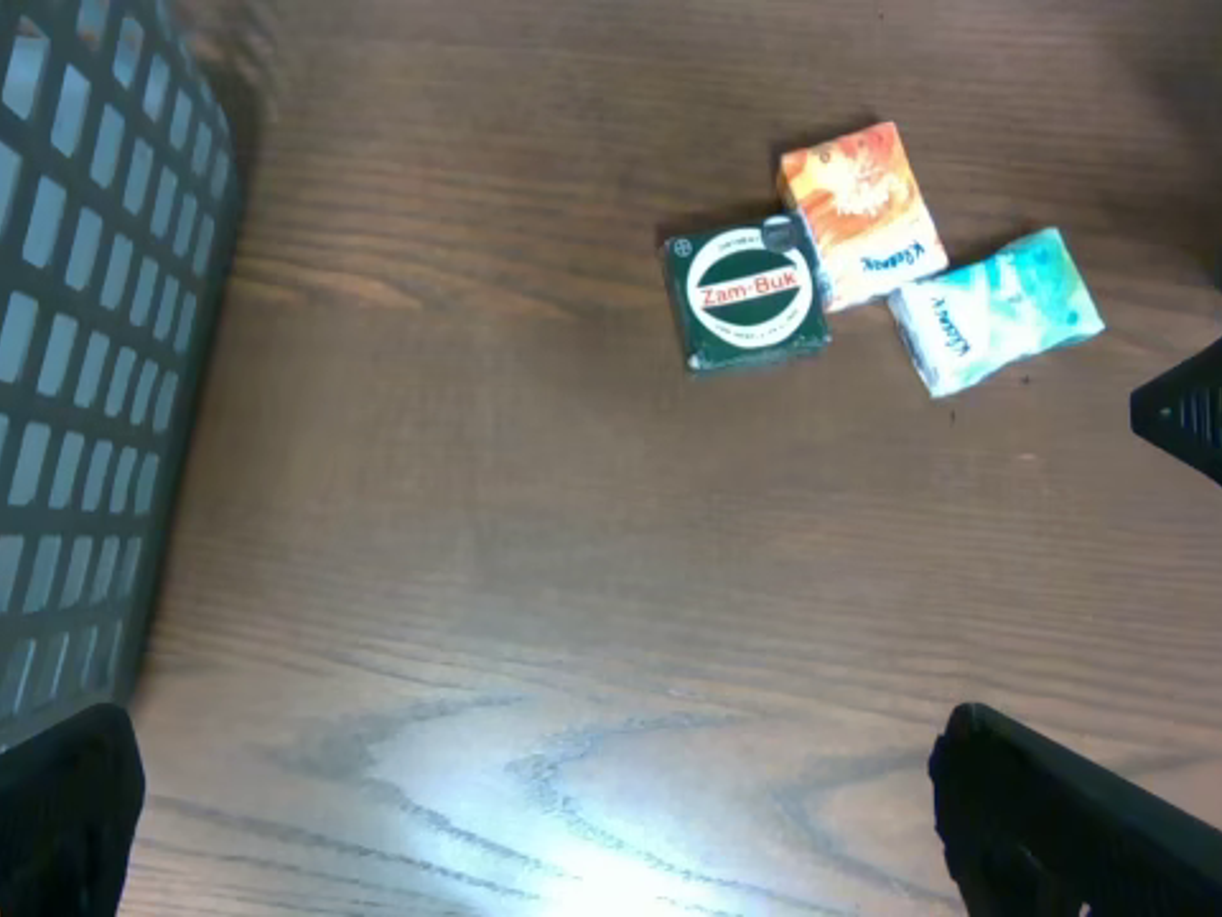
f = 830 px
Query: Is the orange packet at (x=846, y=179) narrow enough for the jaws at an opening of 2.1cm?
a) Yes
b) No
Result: b
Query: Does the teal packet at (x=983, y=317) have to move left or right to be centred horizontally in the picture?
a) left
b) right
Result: a
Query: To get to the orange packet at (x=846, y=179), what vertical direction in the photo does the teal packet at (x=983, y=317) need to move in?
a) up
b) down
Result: a
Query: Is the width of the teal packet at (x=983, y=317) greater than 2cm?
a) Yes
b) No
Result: a
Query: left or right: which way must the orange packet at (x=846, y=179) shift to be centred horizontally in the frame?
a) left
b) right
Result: a
